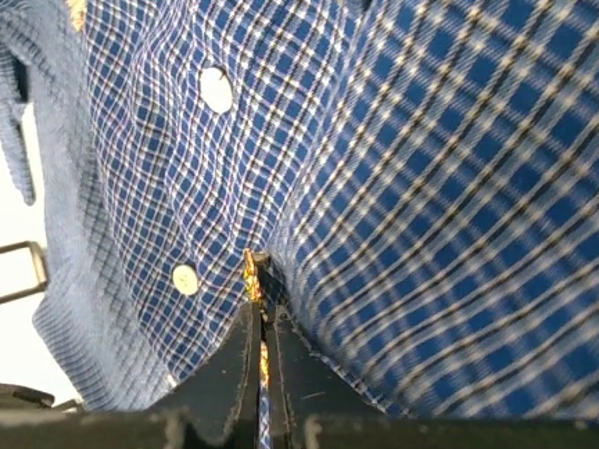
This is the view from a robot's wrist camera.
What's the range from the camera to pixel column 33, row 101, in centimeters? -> 40.3
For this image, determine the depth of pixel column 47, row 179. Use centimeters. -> 42.4
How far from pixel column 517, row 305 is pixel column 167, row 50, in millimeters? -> 134
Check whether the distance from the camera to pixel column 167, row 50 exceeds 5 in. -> yes
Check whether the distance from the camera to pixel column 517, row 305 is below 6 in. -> yes
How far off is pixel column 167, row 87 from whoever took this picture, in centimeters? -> 17.9
